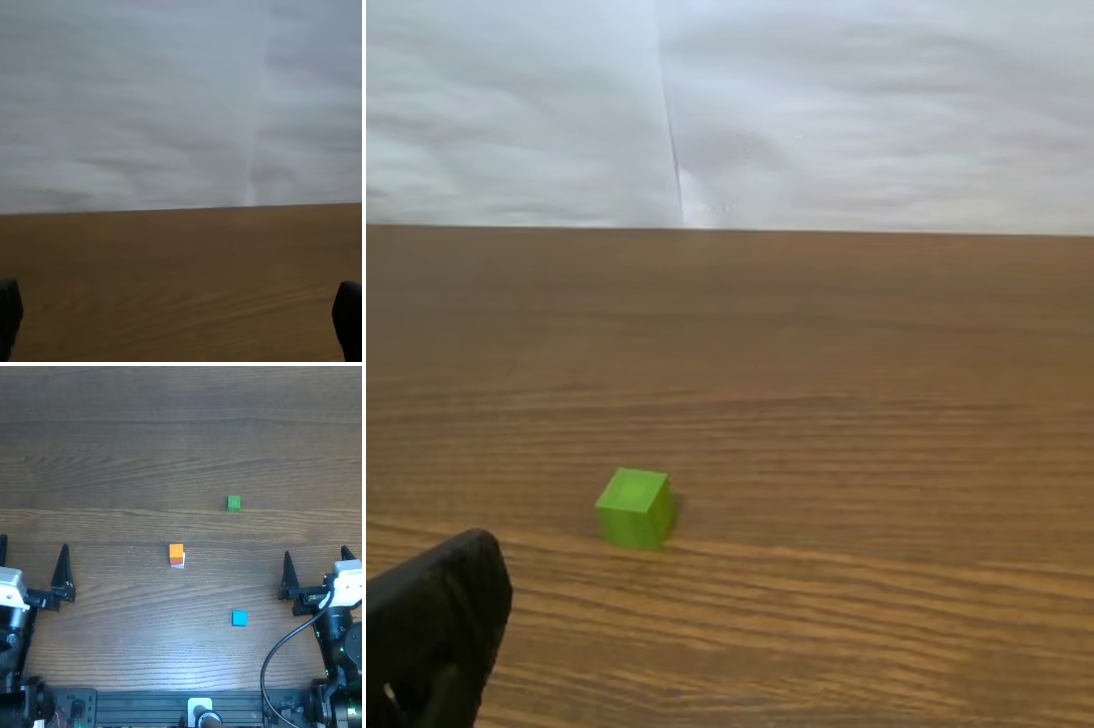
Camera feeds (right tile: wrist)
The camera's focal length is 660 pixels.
In the photo, the green cube located at column 636, row 505 is found to the left of the gripper.
The fingertips would come level with the green cube located at column 636, row 505 after a forward move of 7 in.
